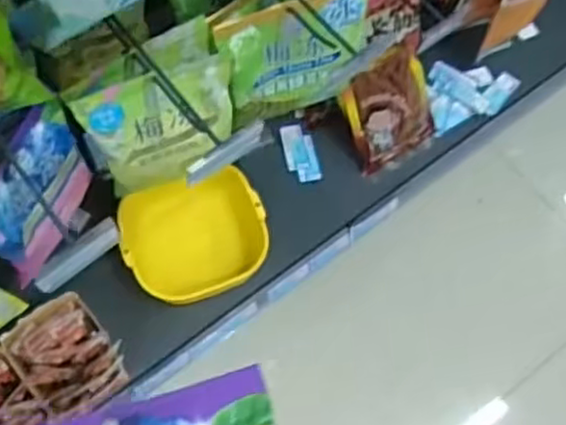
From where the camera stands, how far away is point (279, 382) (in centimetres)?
158.8

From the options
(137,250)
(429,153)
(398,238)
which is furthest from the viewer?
(398,238)

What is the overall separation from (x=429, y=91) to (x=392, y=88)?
0.161m

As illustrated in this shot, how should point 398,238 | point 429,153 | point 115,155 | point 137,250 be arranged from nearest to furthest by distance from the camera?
point 115,155 → point 137,250 → point 429,153 → point 398,238

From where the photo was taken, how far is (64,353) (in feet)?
3.127

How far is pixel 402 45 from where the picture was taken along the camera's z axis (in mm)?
1134

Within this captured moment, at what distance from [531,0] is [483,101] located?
188 mm

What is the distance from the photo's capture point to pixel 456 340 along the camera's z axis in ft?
5.009

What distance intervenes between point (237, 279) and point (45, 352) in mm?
314

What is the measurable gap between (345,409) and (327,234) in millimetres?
531

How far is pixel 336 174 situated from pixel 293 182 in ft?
0.243

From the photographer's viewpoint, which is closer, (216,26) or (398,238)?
(216,26)

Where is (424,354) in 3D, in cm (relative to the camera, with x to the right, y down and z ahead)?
(30.0, 30.2, 152.9)

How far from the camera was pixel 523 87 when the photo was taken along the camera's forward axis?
132.8cm

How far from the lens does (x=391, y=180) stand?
122.9 cm

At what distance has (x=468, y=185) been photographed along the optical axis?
1.443 meters

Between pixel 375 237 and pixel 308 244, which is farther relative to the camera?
pixel 375 237

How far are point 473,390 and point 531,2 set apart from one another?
0.791 metres

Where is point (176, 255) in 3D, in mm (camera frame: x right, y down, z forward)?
(-169, 69, 1128)

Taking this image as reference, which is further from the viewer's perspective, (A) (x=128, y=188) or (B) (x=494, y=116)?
(B) (x=494, y=116)

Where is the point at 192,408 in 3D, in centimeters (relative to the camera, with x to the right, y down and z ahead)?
(-4.6, 10.0, 36.0)

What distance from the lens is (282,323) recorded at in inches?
62.23

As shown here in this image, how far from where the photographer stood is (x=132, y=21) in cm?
84.2
